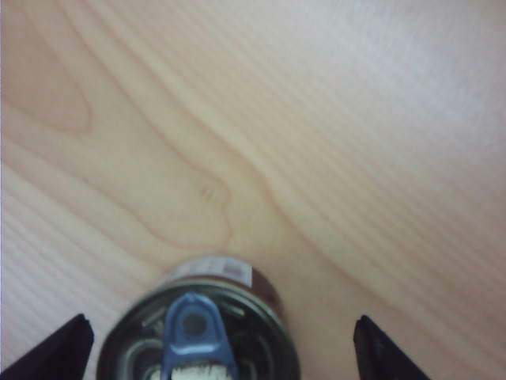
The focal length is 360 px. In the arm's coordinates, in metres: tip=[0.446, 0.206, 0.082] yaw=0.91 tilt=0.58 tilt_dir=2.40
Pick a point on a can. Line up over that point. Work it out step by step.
Can: pixel (211, 321)
Where the gripper would land: (223, 328)
Offset right in the picture ≈ -0.003 m
Offset up in the picture ≈ 0.003 m
Picture right, in the arm's axes = (cos(yaw), sin(yaw)) = (cos(0.91), sin(0.91)) = (0.614, 0.790)
Picture up, in the arm's axes = (-sin(yaw), cos(yaw)) = (-0.790, 0.614)
Move = offset right × picture right + offset up × picture up = -0.003 × (0.614, 0.790) + 0.003 × (-0.790, 0.614) = (-0.004, -0.001) m
New position = tip + move = (0.446, 0.206) + (-0.004, -0.001) = (0.442, 0.205) m
Distance to move = √((-0.004)² + (-0.001)²) = 0.004 m
Lined up to begin with (within 0.02 m)? 0.004 < 0.02, so yes
